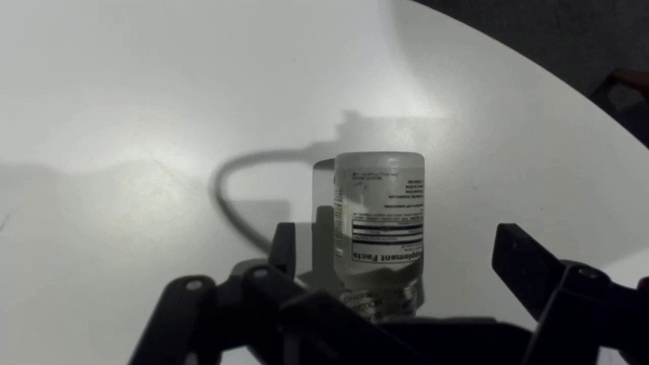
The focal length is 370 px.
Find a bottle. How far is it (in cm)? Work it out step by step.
Position in the image: (380, 203)
Opposite edges: (333, 235), (423, 235)
Span in pixels = 423 - 333 = 90 px
Real span ≈ 4.5 cm
Depth = focal length * real span / span in pixels = 370 * 4.5 / 90 = 18.5 cm
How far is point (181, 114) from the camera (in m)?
0.21
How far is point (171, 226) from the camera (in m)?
0.21
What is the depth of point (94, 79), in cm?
20.3
